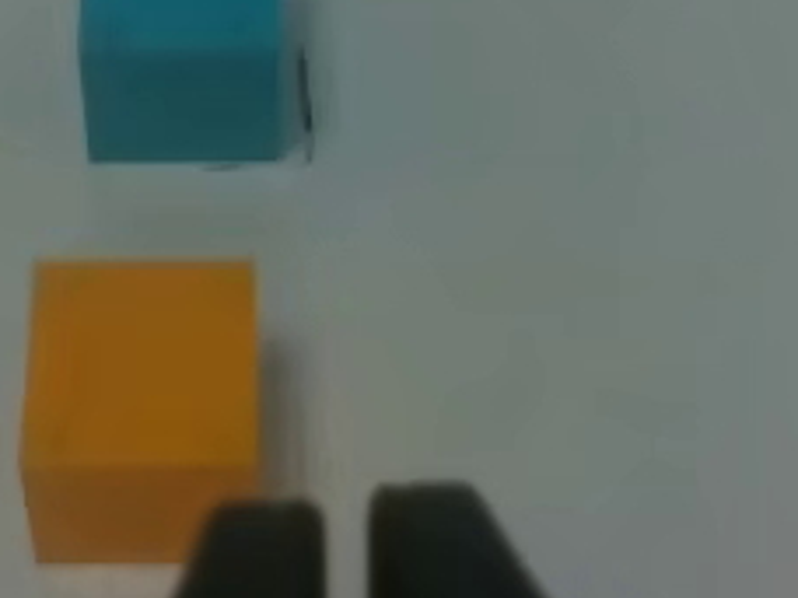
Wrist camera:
Is the orange cube @ (x=138, y=407) too broad to fit between fingers with a 1 inch opening?
yes

What camera-frame translation would place the blue cube @ (x=183, y=26) exactly where the orange cube @ (x=138, y=407) is (left/right, up/down, forward/back)? Measure in inches. A rough figure will do. Count right and up and forward as positive.
[+0, -3, -2]

